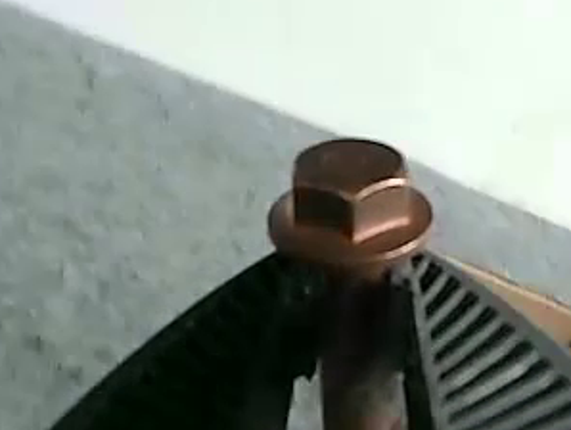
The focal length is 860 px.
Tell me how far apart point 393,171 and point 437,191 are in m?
0.487

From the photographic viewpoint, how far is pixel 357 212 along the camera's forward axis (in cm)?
11.7

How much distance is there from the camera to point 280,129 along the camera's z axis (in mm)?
533

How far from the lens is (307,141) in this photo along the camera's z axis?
0.543 metres

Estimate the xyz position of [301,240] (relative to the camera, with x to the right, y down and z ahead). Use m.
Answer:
(0.002, 0.004, 0.122)

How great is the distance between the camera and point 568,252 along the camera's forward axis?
2.191ft

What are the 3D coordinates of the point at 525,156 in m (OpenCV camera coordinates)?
(0.179, -0.043, 0.629)

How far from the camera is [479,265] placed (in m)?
0.550

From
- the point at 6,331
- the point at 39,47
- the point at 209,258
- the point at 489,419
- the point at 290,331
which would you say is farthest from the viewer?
the point at 39,47

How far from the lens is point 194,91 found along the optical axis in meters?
0.503

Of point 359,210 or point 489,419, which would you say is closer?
point 489,419

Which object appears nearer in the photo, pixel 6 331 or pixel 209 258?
pixel 6 331

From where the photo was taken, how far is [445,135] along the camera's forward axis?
0.597 metres

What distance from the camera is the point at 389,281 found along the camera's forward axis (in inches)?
4.82

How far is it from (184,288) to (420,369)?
0.900 feet

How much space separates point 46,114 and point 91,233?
0.245ft

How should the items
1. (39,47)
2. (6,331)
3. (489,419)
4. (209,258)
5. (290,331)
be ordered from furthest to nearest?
(39,47), (209,258), (6,331), (290,331), (489,419)

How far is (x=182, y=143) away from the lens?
45.6cm

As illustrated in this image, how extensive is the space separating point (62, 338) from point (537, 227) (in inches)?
17.58

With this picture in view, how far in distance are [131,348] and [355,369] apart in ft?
0.697

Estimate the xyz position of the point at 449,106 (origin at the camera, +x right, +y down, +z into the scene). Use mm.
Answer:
(112, -74, 580)
